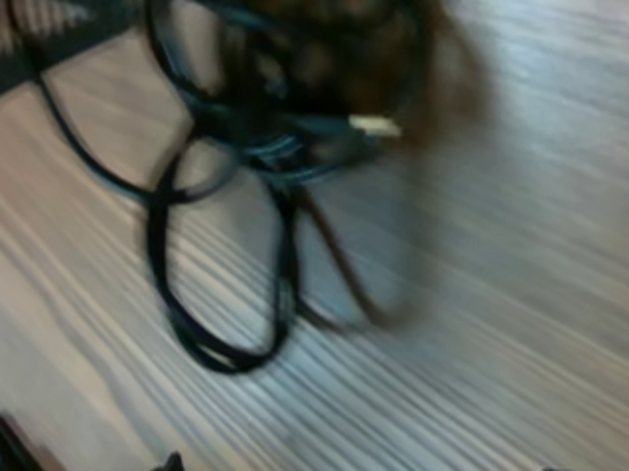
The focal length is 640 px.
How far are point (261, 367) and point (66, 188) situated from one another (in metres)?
0.190

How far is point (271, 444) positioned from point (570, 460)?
14.2cm

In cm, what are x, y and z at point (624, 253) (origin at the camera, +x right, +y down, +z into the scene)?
(9.2, 0.5, 18.2)

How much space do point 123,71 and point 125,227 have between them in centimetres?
8.3

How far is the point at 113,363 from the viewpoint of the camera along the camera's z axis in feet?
1.244

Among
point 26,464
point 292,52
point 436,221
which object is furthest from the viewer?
point 26,464

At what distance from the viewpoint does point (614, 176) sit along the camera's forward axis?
0.183 m

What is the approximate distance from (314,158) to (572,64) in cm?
9.6

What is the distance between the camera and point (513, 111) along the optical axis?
20.4 cm

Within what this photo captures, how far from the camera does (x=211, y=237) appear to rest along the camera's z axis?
31.1cm

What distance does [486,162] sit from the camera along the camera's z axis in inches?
8.31

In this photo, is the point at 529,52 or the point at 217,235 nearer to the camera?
the point at 529,52

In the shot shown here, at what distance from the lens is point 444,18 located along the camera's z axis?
0.721ft

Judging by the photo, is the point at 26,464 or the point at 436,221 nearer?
the point at 436,221

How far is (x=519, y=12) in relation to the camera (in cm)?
20.1

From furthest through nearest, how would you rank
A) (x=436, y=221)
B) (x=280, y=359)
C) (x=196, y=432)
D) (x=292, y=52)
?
1. (x=196, y=432)
2. (x=280, y=359)
3. (x=292, y=52)
4. (x=436, y=221)

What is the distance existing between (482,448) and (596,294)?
0.069 meters

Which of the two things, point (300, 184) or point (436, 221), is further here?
point (300, 184)

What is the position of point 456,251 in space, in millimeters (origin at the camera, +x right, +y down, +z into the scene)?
(50, 6, 220)

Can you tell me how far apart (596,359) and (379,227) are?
92 mm

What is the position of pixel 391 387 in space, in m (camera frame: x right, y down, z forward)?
(0.030, 0.059, 0.243)

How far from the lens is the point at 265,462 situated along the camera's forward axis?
295 millimetres

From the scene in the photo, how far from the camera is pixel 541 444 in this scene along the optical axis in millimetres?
201
